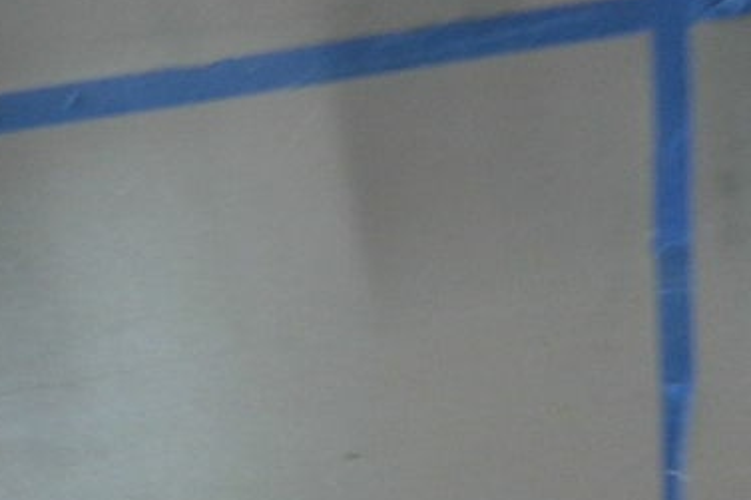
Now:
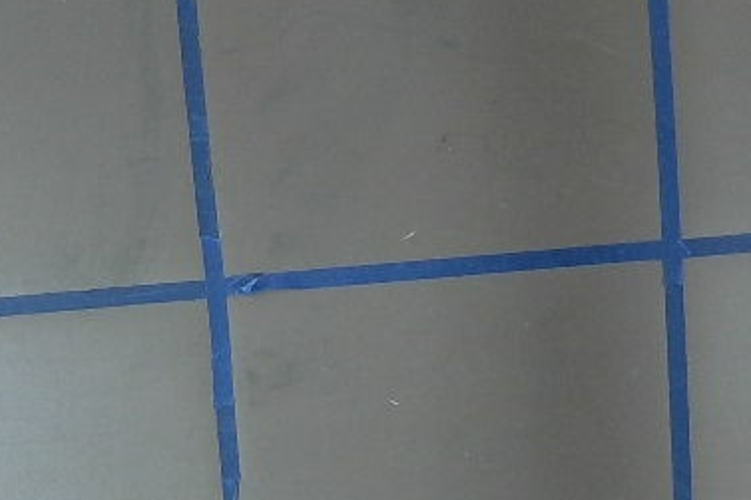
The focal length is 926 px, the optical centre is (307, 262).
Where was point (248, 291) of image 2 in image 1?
[733, 10]
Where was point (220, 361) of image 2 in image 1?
[669, 161]
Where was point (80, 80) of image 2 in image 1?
out of view
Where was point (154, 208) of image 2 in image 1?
out of view
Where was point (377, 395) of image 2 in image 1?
out of view
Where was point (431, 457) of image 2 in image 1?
out of view
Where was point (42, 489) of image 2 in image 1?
[329, 423]
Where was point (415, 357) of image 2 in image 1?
out of view
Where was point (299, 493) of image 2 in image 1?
out of view
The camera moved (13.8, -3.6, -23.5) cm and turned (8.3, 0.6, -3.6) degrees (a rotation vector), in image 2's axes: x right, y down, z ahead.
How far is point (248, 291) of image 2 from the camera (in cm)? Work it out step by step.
In image 1: (733, 10)
Lens distortion: small
With the camera's turn undone = (733, 10) rotated by (-8.3, -0.6, 3.6) degrees = (721, 176)
Shift in x = 721 − 248 = 473 px
Pixels from centre = 721 − 307 = 414 px
Depth = (focal length × move right − pixels from centre × move ahead) ÷ shift = (926 × 13.8 − 414 × (-23.5)) ÷ 473 = (12778.8 − (-9729)) ÷ 473 = 22507.8 ÷ 473 = 47.6 cm
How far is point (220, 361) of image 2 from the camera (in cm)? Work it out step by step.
In image 1: (669, 161)
Lens distortion: small
With the camera's turn undone = (669, 161) rotated by (-8.3, -0.6, 3.6) degrees = (658, 318)
Shift in x = 658 − 220 = 438 px
Pixels from centre = 658 − 307 = 351 px
Depth = (focal length × move right − pixels from centre × move ahead) ÷ shift = (926 × 13.8 − 351 × (-23.5)) ÷ 438 = (12778.8 − (-8248.5)) ÷ 438 = 21027.3 ÷ 438 = 48.0 cm
